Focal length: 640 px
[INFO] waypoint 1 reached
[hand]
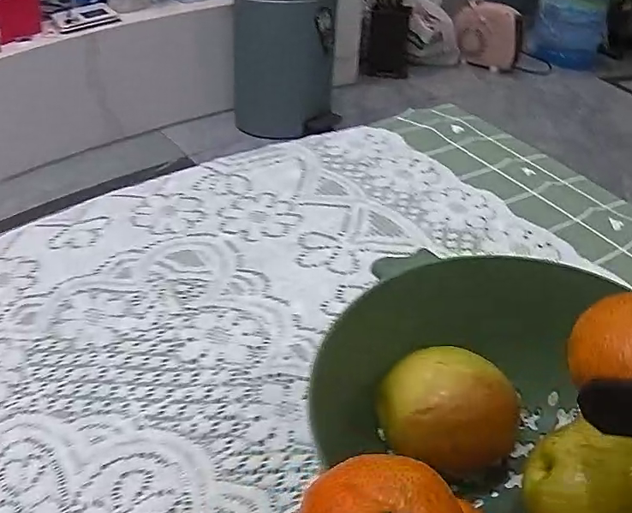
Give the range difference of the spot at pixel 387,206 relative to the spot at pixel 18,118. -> -34.1 inches
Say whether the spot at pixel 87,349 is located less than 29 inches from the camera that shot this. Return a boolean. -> true
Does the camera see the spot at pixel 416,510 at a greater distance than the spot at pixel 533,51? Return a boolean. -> false
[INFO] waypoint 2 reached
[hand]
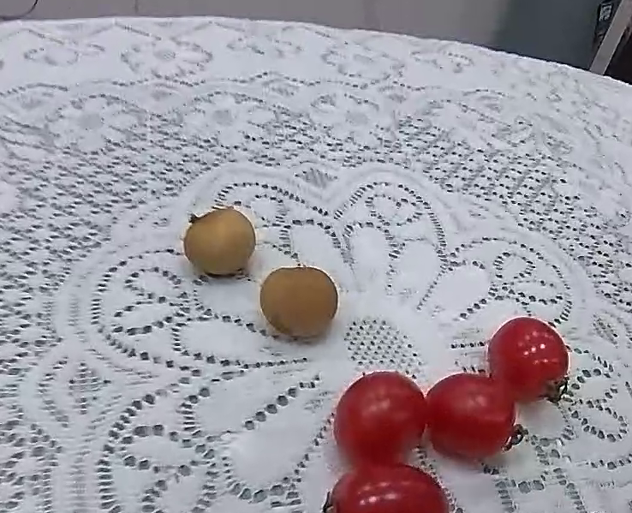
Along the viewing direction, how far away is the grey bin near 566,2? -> 52.1 inches
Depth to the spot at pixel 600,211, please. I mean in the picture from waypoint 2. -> 13.8 inches
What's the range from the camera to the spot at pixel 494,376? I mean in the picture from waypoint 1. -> 10.9 inches
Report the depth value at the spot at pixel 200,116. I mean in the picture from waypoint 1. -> 64.8 inches
